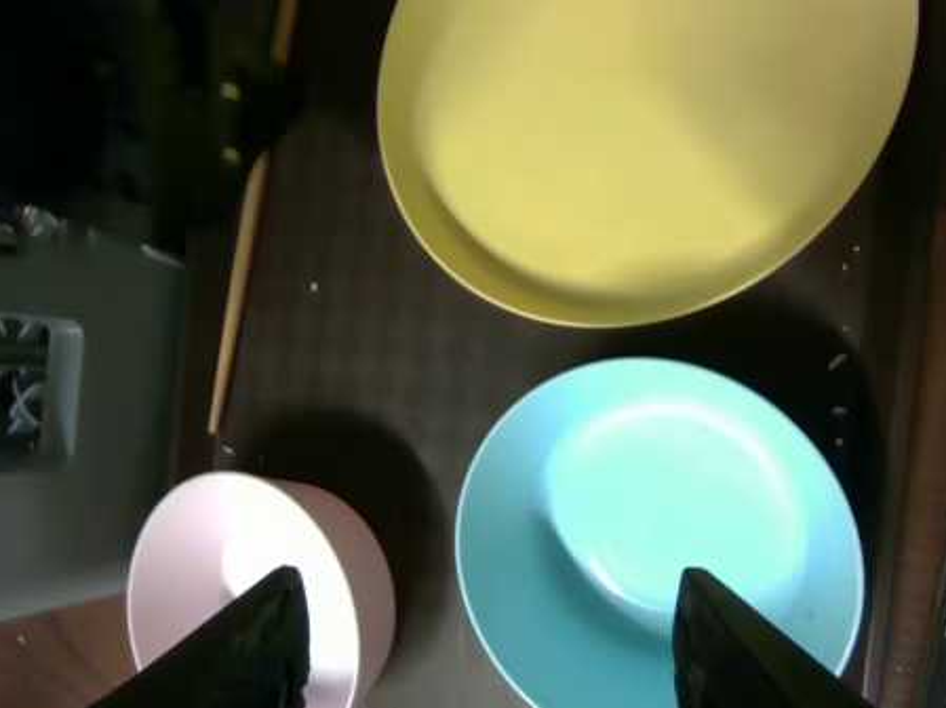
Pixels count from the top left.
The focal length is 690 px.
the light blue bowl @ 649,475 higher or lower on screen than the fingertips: higher
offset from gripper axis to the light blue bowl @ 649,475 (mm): 59 right, 62 down
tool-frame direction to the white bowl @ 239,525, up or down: down
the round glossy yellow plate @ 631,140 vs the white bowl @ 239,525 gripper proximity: round glossy yellow plate
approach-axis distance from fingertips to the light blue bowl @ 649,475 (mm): 135
